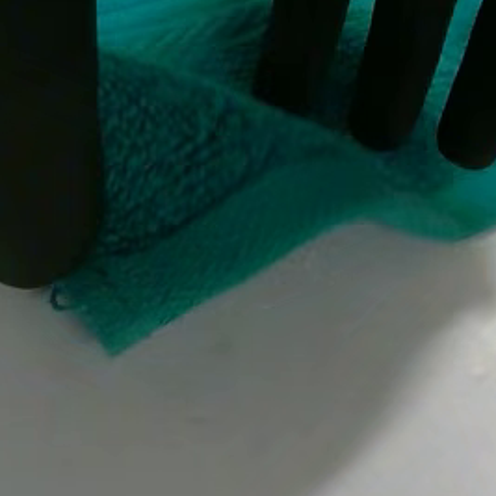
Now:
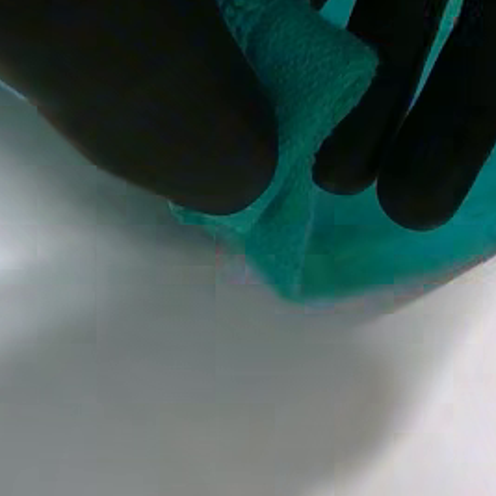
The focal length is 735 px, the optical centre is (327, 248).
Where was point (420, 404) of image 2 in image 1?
out of view
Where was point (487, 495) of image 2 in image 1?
out of view
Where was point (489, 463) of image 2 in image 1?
out of view
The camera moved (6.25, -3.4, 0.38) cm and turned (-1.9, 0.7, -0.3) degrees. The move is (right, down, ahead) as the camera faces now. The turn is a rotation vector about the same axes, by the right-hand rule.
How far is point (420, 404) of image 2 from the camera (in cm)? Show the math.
Match in image 1: out of view, so can't triangulate
Depth ≈ 20.9 cm
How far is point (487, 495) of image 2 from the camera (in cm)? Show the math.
Match in image 1: out of view, so can't triangulate
Depth ≈ 20.1 cm
